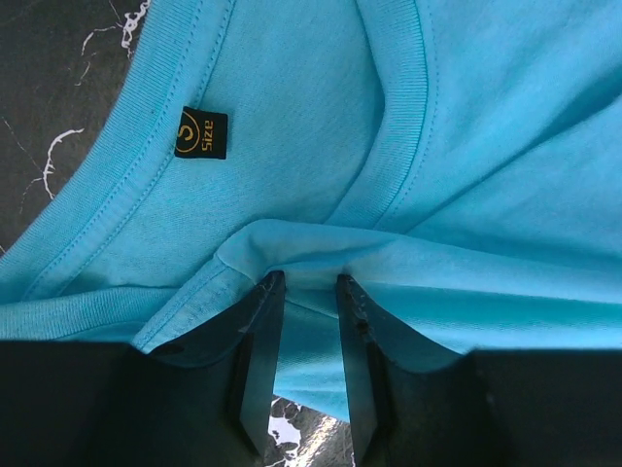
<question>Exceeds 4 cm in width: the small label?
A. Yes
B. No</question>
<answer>B</answer>
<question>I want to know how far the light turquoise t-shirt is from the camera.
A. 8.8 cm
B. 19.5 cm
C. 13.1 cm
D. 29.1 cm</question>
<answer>C</answer>
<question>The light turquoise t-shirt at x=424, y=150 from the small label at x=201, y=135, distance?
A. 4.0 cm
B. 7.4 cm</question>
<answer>B</answer>
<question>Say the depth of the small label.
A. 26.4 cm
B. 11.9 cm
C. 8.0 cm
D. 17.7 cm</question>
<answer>B</answer>
